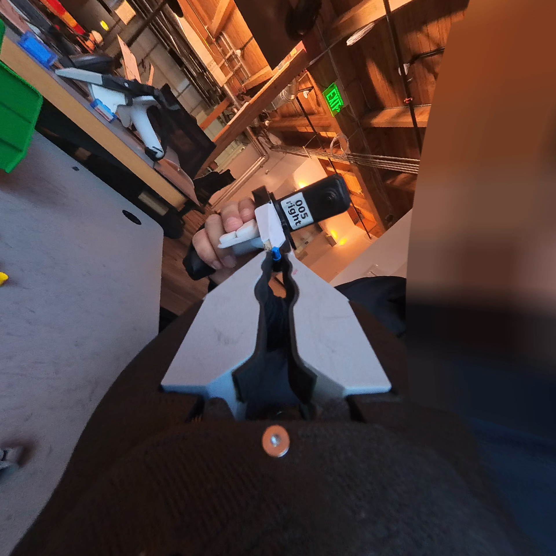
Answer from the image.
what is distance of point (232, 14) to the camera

4749 mm

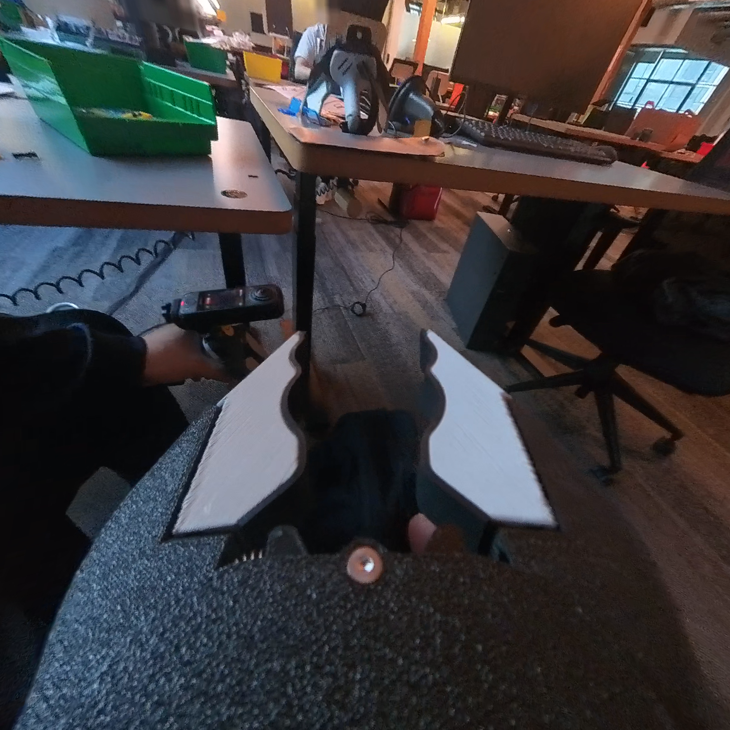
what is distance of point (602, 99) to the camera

4929 mm

